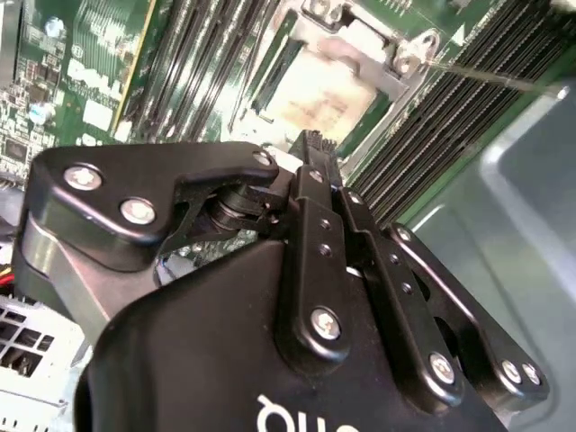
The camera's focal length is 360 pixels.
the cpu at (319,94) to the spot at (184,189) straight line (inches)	4.1
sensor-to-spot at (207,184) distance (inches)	3.9
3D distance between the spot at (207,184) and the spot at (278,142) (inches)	3.8
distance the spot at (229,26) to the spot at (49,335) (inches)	8.8
